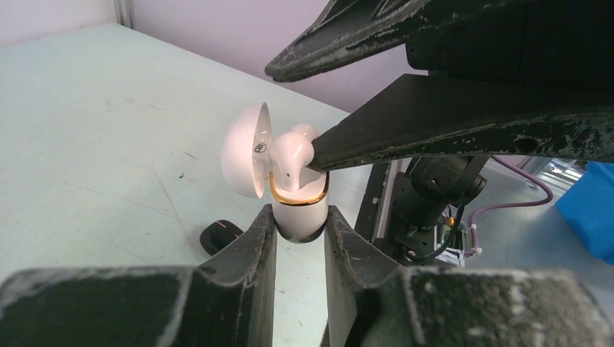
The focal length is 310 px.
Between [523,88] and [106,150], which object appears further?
[106,150]

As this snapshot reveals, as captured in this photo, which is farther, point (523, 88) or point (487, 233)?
point (487, 233)

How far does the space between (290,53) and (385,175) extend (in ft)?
1.590

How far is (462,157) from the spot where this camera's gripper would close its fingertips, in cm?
29.3

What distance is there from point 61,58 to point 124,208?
414mm

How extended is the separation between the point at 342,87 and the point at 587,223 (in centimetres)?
53.3

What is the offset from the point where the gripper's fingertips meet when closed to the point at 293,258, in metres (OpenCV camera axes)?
(-0.017, 0.085, 0.231)

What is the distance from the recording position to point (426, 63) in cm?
13.7

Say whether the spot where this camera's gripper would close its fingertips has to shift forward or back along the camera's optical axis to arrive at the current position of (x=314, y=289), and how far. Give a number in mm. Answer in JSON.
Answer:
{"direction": "forward", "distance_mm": 207}

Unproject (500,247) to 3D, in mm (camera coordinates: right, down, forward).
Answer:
(299, 115, 482)

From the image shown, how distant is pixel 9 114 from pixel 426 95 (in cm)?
57.7

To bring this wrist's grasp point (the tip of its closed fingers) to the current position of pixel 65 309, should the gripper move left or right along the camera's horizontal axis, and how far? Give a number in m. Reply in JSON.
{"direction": "left", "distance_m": 0.022}

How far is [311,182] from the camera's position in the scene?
116 mm

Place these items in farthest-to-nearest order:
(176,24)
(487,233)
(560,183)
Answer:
(176,24) > (560,183) > (487,233)

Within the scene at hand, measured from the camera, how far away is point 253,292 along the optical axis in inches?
2.74

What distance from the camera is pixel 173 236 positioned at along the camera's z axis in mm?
362

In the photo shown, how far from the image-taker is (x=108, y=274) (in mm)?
34

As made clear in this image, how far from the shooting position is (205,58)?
2.406ft

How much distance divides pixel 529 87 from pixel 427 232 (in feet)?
1.230

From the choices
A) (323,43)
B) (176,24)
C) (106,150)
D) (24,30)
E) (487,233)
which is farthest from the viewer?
(176,24)

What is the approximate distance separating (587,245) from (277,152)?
65.5 cm

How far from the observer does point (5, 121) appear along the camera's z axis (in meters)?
0.432

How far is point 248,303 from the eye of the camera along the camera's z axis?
0.212 ft

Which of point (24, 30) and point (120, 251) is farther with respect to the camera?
point (24, 30)

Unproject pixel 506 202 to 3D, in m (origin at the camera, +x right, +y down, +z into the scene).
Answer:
(0.372, 0.054, 0.582)

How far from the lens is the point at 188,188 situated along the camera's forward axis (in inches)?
16.60

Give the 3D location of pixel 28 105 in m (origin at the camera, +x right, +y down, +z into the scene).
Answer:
(-0.425, -0.105, 0.467)
